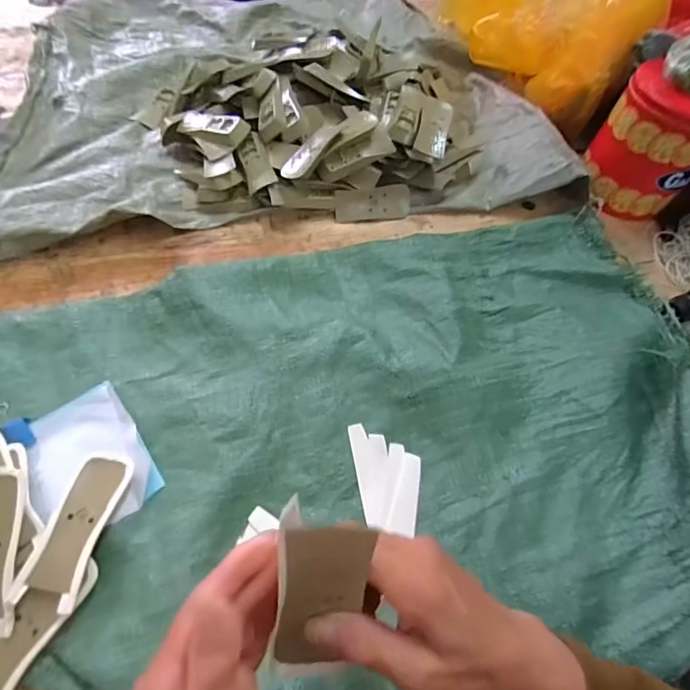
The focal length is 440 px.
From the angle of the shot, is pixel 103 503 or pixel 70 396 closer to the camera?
pixel 103 503

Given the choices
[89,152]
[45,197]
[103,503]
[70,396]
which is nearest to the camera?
[103,503]

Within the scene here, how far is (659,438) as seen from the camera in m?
0.482

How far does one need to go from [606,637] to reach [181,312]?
20.02 inches

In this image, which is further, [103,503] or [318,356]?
[318,356]

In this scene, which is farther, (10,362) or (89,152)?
(89,152)

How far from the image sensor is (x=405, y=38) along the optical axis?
0.885 meters

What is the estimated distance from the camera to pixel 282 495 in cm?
41.5

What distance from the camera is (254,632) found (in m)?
0.233

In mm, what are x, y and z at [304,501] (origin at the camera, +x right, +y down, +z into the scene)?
(-39, 148, 420)

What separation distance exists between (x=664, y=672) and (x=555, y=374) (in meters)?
0.270

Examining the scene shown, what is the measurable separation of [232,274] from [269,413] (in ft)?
0.564

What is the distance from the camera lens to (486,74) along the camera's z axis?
0.833 meters

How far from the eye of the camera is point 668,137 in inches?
22.72

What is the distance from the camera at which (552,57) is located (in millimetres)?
685

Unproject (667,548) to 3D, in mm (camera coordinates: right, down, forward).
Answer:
(292, 184, 411)

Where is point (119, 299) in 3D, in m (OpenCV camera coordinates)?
(-0.265, -0.054, 0.506)

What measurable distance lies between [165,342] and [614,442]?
1.619ft

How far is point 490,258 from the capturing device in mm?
598

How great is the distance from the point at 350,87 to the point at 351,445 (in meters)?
0.513

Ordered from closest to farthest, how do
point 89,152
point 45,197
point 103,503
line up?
1. point 103,503
2. point 45,197
3. point 89,152

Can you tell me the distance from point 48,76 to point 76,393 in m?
0.567

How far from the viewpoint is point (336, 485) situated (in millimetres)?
430
